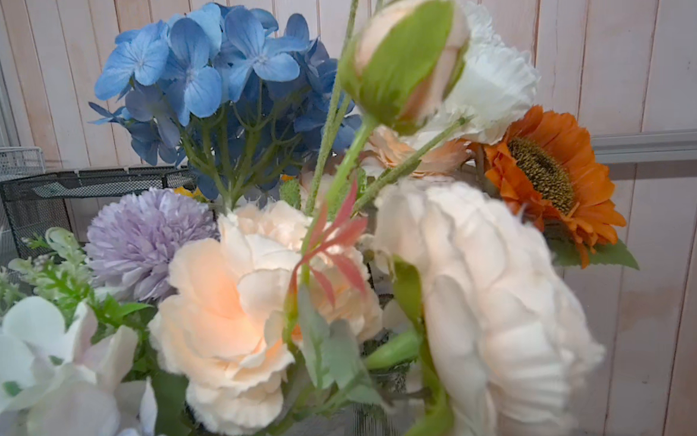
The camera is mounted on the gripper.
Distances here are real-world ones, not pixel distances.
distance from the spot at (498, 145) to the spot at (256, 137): 14 cm
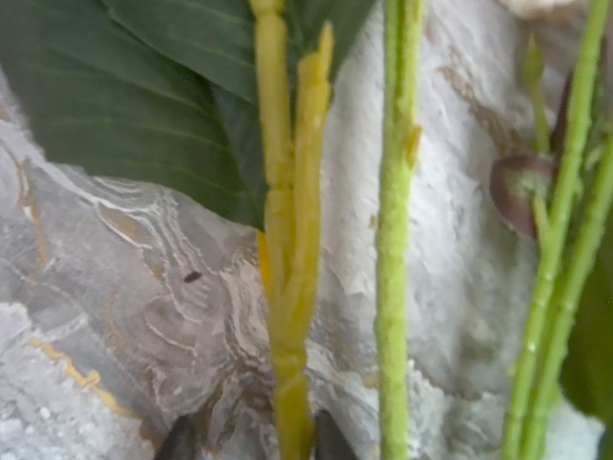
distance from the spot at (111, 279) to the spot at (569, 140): 12 cm
